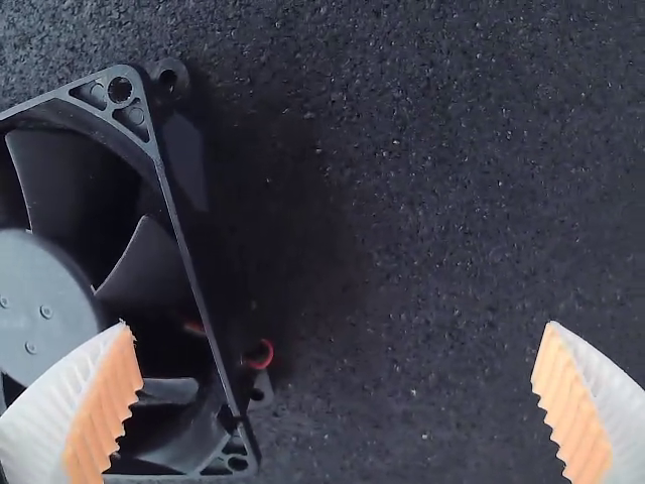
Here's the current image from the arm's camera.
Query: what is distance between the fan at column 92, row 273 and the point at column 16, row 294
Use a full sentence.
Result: The straight-line distance between the fan at column 92, row 273 and the point at column 16, row 294 is 0.022 m.
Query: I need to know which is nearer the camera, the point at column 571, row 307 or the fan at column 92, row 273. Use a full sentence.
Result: When the point at column 571, row 307 and the fan at column 92, row 273 are compared by distance to the camera, the closer is the fan at column 92, row 273.
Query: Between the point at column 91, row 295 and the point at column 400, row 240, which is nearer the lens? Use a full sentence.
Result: For the point at column 400, row 240 versus the point at column 91, row 295, closer to the camera is the point at column 91, row 295.
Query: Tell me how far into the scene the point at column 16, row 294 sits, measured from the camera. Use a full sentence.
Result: The point at column 16, row 294 lies at roughly 0.106 m from the camera.
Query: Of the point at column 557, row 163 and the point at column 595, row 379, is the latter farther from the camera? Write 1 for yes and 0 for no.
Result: 0
